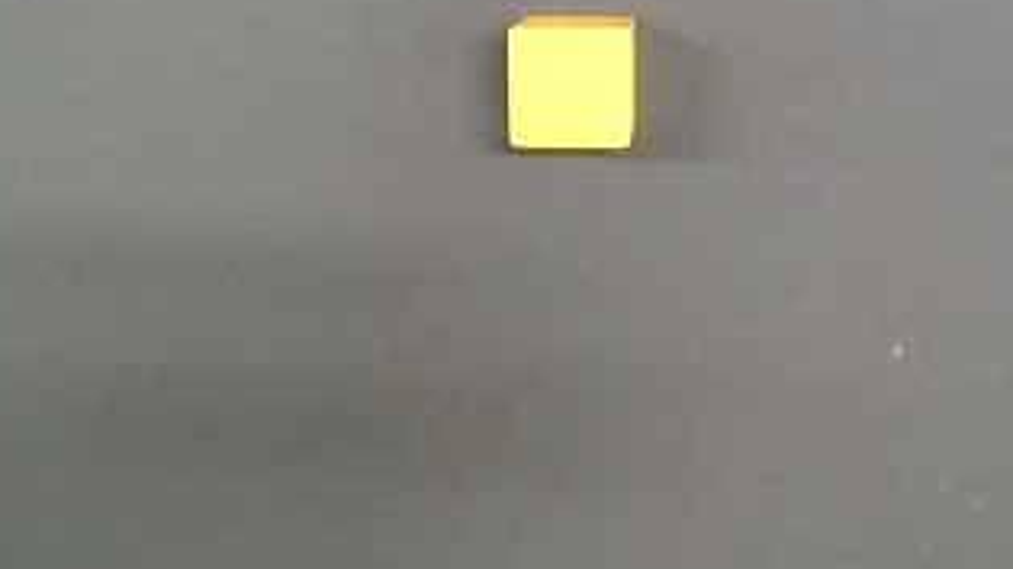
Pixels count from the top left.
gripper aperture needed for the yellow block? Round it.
Approx. 5 cm.
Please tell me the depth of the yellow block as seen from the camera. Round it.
Approx. 50 cm.
